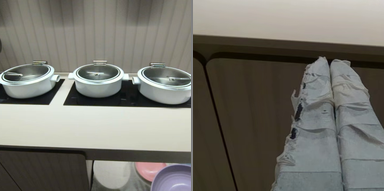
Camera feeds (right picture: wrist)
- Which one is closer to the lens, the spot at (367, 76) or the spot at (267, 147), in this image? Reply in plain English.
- The spot at (367, 76) is closest.
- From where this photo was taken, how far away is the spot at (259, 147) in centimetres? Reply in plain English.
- 58.5 cm.
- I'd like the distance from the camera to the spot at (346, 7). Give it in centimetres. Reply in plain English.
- Roughly 48.8 cm.
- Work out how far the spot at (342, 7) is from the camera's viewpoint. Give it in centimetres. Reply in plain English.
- About 48.5 cm.
